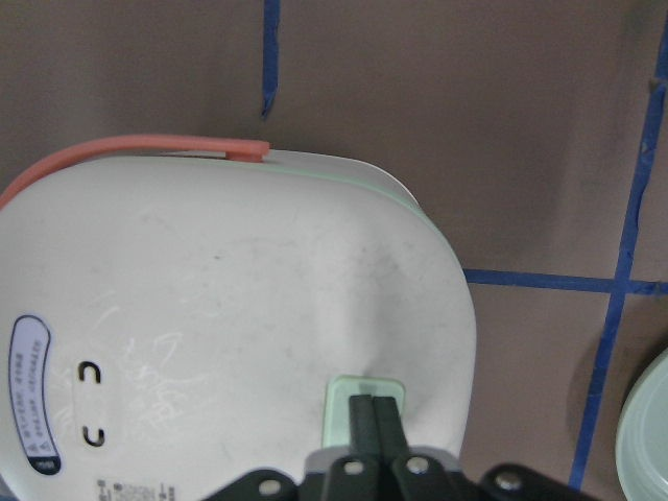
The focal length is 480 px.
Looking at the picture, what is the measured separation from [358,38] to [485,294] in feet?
0.626

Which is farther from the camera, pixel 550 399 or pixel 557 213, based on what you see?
pixel 550 399

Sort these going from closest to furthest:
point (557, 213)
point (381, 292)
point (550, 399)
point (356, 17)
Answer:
point (381, 292) < point (356, 17) < point (557, 213) < point (550, 399)

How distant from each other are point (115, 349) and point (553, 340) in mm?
293

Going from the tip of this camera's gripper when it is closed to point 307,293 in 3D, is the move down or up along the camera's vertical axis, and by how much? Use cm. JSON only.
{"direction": "up", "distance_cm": 4.5}

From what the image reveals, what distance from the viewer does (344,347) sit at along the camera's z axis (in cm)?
15.3

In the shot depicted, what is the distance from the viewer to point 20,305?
0.160m

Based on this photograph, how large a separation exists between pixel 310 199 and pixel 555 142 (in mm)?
219

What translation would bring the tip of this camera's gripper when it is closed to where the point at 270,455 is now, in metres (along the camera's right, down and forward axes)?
(-0.035, 0.011, 0.005)

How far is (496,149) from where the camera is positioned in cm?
31.2

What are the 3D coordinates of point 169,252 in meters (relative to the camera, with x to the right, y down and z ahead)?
(-0.054, 0.002, 0.154)

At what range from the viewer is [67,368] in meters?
0.163

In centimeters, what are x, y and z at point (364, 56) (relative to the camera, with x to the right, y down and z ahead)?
(1.5, -12.0, 30.4)

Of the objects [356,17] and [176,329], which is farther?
[356,17]

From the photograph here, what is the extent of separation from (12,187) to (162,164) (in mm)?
78

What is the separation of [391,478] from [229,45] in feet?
0.924

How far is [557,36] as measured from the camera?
29.2 cm

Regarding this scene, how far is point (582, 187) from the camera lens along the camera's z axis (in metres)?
0.314

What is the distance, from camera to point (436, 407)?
161 millimetres

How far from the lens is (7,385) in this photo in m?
0.168

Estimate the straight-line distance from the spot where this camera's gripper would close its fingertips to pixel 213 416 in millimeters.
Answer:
54

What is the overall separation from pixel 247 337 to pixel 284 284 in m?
0.022

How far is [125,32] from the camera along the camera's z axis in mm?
312

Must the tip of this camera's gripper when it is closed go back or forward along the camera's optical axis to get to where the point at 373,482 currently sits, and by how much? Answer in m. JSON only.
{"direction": "back", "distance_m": 0.052}

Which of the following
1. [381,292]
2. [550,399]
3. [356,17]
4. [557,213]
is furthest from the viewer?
[550,399]

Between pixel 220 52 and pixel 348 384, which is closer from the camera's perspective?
pixel 348 384

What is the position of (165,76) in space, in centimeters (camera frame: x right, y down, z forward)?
(-11.5, -11.2, 31.7)
